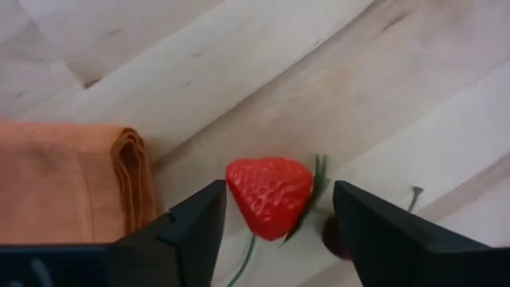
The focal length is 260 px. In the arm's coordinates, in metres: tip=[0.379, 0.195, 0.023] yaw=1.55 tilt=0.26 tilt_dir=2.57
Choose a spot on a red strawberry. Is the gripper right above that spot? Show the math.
Red strawberry: at (269, 196)
Spot straight below the gripper: (281, 191)
Offset right in the image ≈ -0.007 m
Offset up in the image ≈ 0.001 m
Image right, in the arm's axes = (cos(yaw), sin(yaw)) = (cos(1.55), sin(1.55)) = (0.021, 1.000)
Image up, in the arm's axes = (-sin(yaw), cos(yaw)) = (-1.000, 0.021)
Move = offset right * image right + offset up * image up = -0.007 * (0.021, 1.000) + 0.001 * (-1.000, 0.021) = (-0.001, -0.007) m
Goal = tip + move = (0.379, 0.195) + (-0.001, -0.007) = (0.378, 0.188) m
Length of the move = sqrt((-0.001)^2 + (-0.007)^2) = 0.007 m
Lined up (within 0.02 m)? 0.007 < 0.02, so yes
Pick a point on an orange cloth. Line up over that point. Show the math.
Orange cloth: at (72, 185)
Spot straight below the gripper: (281, 191)
Offset right in the image ≈ -0.080 m
Offset up in the image ≈ 0.007 m
Image right, in the arm's axes = (cos(yaw), sin(yaw)) = (cos(1.55), sin(1.55)) = (0.021, 1.000)
Image up, in the arm's axes = (-sin(yaw), cos(yaw)) = (-1.000, 0.021)
Move = offset right * image right + offset up * image up = -0.080 * (0.021, 1.000) + 0.007 * (-1.000, 0.021) = (-0.009, -0.080) m
Goal = tip + move = (0.379, 0.195) + (-0.009, -0.080) = (0.370, 0.115) m
Length of the move = sqrt((-0.009)^2 + (-0.080)^2) = 0.081 m
Lined up before moving (within 0.02 m)? 0.081 >= 0.02, so no
